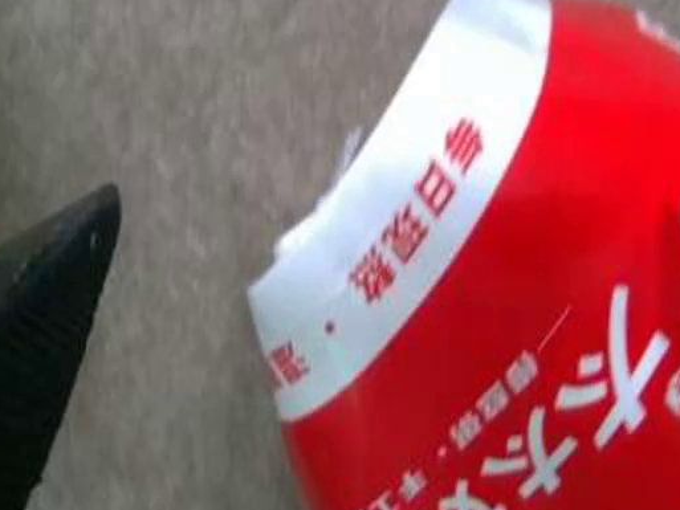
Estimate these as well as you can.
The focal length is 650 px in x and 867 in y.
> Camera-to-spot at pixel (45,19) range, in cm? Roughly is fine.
It's roughly 21 cm from the lens.
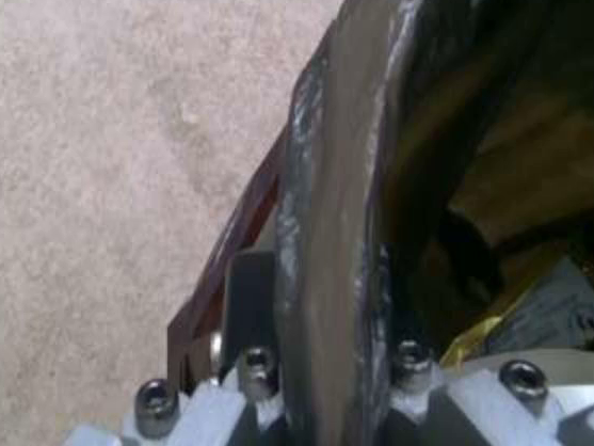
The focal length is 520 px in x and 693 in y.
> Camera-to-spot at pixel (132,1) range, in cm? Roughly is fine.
It's roughly 64 cm from the lens.
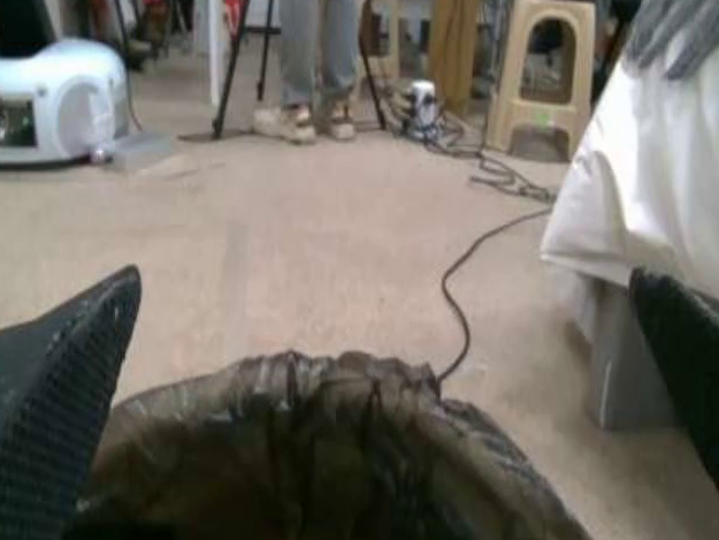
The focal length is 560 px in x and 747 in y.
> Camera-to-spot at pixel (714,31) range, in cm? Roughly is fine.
It's roughly 60 cm from the lens.
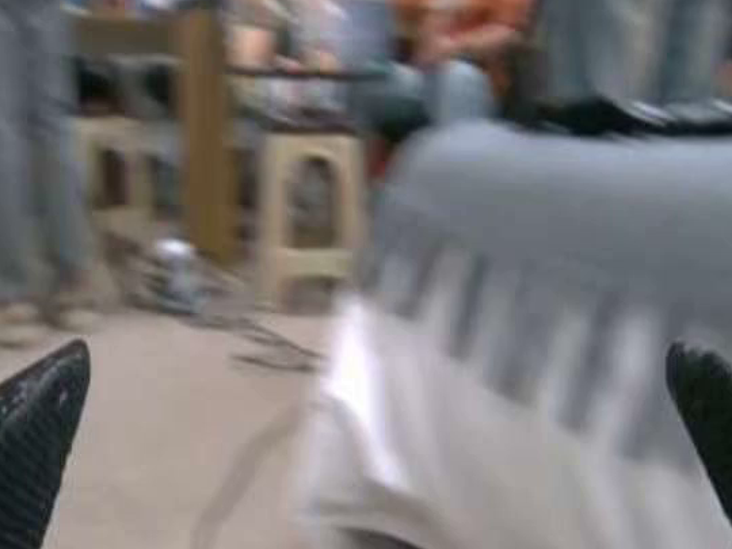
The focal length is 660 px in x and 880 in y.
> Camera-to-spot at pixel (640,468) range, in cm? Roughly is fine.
It's roughly 44 cm from the lens.
